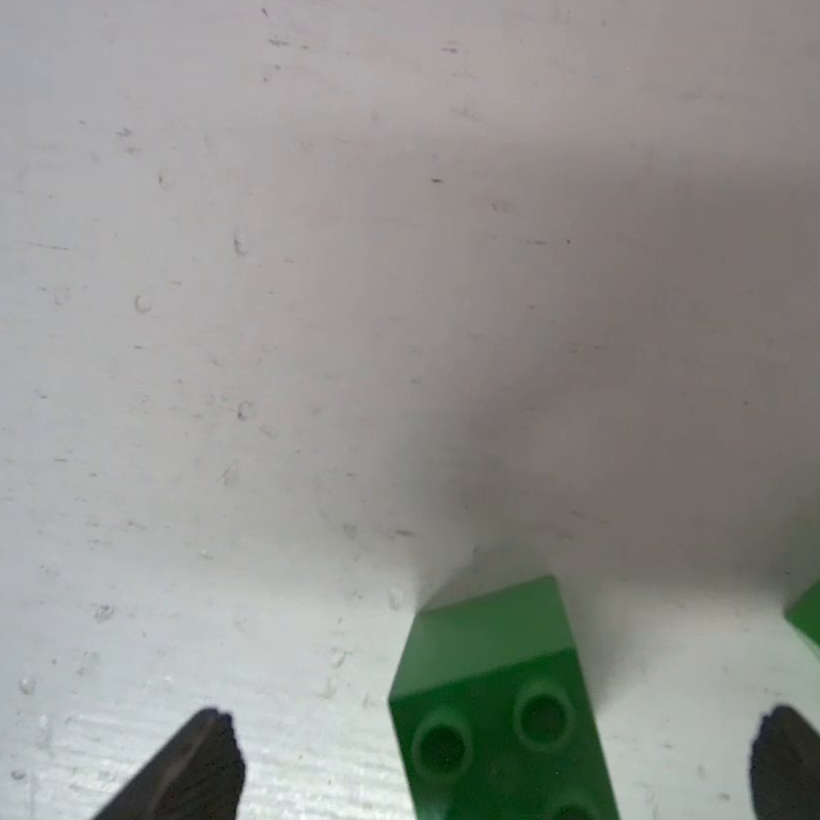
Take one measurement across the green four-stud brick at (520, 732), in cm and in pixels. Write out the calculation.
Real size ≈ 3.2 cm
Endpoints: (401, 763), (593, 714)
Size in pixels = √((593 − 401)² + (763 − 714)²) = 198 px
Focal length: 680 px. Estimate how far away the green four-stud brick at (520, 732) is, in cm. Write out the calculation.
Distance = focal length × real size ÷ size in pixels = 680 × 3.2 ÷ 198 = 11.0 cm
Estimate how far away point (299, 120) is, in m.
0.15
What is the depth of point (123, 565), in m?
0.14
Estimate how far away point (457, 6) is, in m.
0.15
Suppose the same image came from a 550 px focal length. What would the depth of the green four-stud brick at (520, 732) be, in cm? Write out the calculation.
Distance = focal length × real size ÷ size in pixels = 550 × 3.2 ÷ 198 = 8.9 cm
